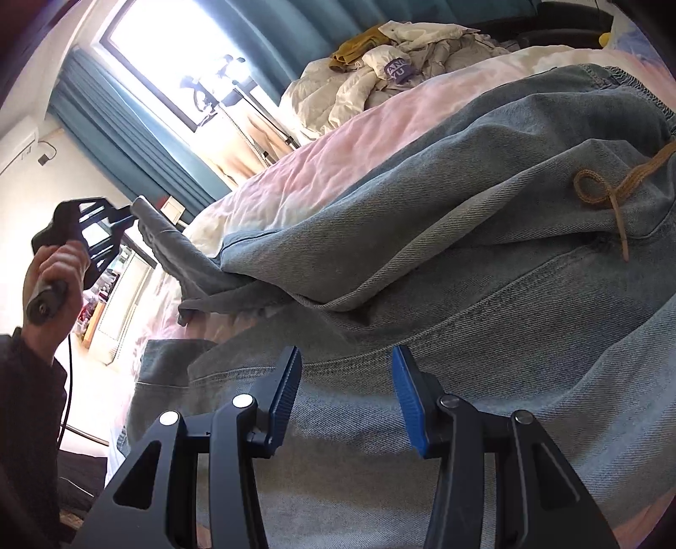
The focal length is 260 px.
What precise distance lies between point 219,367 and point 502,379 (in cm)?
23.3

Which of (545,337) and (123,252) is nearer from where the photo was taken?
(545,337)

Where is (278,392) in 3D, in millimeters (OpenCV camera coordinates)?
(-24, 40, 88)

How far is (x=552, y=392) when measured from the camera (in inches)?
3.60

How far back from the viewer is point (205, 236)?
1.516 ft

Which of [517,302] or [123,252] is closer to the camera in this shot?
[517,302]

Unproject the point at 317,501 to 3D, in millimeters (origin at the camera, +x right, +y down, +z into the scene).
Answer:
(-18, 144, 126)

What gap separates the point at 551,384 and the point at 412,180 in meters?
0.141

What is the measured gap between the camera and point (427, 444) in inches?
2.53

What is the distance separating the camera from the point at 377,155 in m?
0.310

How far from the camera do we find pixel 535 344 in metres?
0.109

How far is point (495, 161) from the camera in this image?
0.127 meters

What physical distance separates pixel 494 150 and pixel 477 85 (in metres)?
0.263

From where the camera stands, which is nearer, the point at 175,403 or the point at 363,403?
the point at 363,403

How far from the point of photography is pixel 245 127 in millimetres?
1054

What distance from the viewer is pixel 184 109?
1.182 metres

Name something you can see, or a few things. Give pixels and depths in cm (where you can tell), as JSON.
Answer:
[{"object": "garment steamer stand", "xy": [220, 85], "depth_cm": 79.2}, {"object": "tan drawstring", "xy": [606, 188]}, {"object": "dark sleeve", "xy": [30, 401]}]

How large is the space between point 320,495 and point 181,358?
249mm
